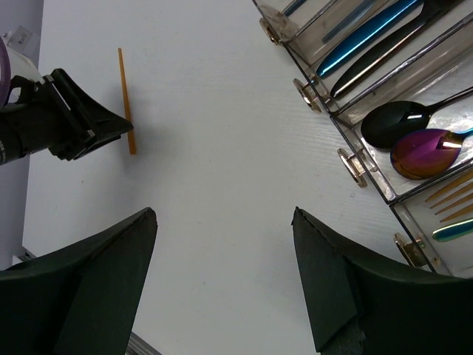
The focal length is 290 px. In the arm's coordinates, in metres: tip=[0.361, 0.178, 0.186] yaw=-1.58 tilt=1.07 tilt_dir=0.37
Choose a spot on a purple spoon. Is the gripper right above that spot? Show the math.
Purple spoon: pixel (425, 151)
Going straight down, the gripper lands at: (328, 208)
Error right in the image ≈ 0.085 m
Error up in the image ≈ 0.045 m
Image right, in the arm's axes = (cos(yaw), sin(yaw)) = (cos(-1.58), sin(-1.58)) = (-0.009, -1.000)
Image up, in the arm's axes = (-sin(yaw), cos(yaw)) = (1.000, -0.009)
Move = error right × image right + error up × image up = 0.085 × (-0.009, -1.000) + 0.045 × (1.000, -0.009) = (0.044, -0.085) m
Target = tip + move = (0.361, 0.178) + (0.044, -0.085) = (0.405, 0.093) m
Length of the move = √(0.044² + (-0.085)²) = 0.096 m
Lined up (within 0.02 m)? 0.096 ≥ 0.02, so no
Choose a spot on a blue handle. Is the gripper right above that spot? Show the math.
Blue handle: pixel (369, 35)
Going straight down, the gripper lands at: (328, 208)
Error right in the image ≈ 0.045 m
Error up in the image ≈ 0.160 m
Image right, in the arm's axes = (cos(yaw), sin(yaw)) = (cos(-1.58), sin(-1.58)) = (-0.009, -1.000)
Image up, in the arm's axes = (-sin(yaw), cos(yaw)) = (1.000, -0.009)
Move = error right × image right + error up × image up = 0.045 × (-0.009, -1.000) + 0.160 × (1.000, -0.009) = (0.160, -0.046) m
Target = tip + move = (0.361, 0.178) + (0.160, -0.046) = (0.521, 0.132) m
Length of the move = √(0.160² + (-0.046)²) = 0.166 m
Lined up (within 0.02 m)? 0.166 ≥ 0.02, so no
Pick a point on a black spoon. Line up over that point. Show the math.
Black spoon: pixel (392, 122)
Going straight down, the gripper lands at: (328, 208)
Error right in the image ≈ 0.062 m
Error up in the image ≈ 0.073 m
Image right, in the arm's axes = (cos(yaw), sin(yaw)) = (cos(-1.58), sin(-1.58)) = (-0.009, -1.000)
Image up, in the arm's axes = (-sin(yaw), cos(yaw)) = (1.000, -0.009)
Move = error right × image right + error up × image up = 0.062 × (-0.009, -1.000) + 0.073 × (1.000, -0.009) = (0.072, -0.063) m
Target = tip + move = (0.361, 0.178) + (0.072, -0.063) = (0.433, 0.115) m
Length of the move = √(0.072² + (-0.063)²) = 0.096 m
Lined up already (within 0.02 m)? 0.096 ≥ 0.02, so no
